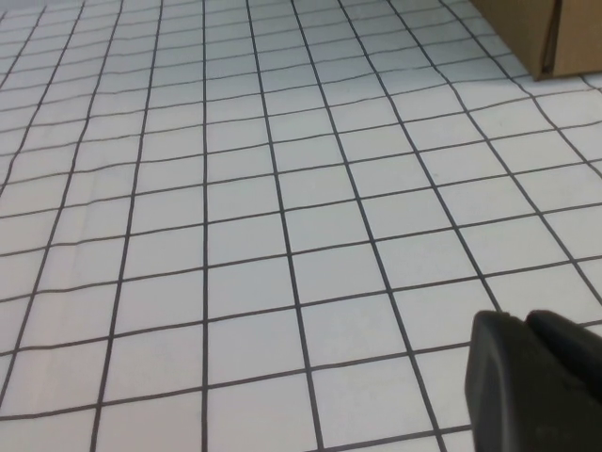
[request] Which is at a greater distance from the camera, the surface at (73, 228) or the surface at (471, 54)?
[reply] the surface at (471, 54)
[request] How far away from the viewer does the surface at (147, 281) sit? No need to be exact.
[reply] 320 mm
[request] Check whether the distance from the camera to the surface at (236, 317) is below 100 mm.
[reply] nope
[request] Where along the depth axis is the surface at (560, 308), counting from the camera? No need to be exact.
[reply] 276 mm
